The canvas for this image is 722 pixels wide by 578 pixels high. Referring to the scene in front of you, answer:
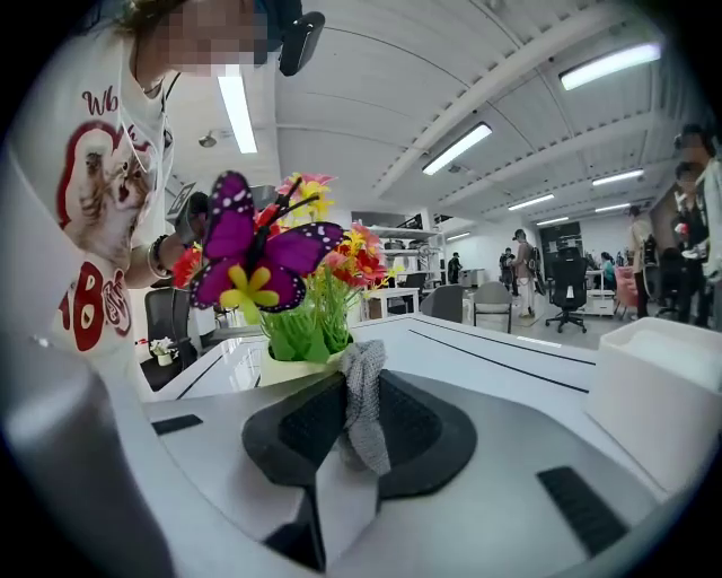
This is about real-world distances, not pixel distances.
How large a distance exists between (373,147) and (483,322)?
346.6 cm

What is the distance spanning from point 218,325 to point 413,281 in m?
4.319

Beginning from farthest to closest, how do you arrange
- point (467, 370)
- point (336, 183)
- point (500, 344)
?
point (336, 183) > point (500, 344) > point (467, 370)

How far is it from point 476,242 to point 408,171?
3419mm

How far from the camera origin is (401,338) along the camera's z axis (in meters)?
0.379

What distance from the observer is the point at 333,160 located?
2451 millimetres

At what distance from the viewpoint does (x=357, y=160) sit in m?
2.522

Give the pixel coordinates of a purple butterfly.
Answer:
(251, 254)

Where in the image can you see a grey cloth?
[367, 425]

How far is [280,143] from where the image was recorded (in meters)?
1.850

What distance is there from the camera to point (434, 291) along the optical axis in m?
1.377

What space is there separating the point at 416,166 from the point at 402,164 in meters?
0.445

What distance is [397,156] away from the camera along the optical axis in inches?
95.95

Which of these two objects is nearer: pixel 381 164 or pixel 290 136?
pixel 290 136

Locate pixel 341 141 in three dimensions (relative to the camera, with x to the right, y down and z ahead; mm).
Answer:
(-338, -2128, 2024)

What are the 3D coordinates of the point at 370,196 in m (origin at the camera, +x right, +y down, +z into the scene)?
(0.145, -2.159, 3.767)

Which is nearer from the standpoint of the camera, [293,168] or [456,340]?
[456,340]

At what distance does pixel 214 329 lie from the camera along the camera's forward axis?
2.731 meters

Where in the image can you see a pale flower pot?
[292, 365]

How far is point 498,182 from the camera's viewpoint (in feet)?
9.330
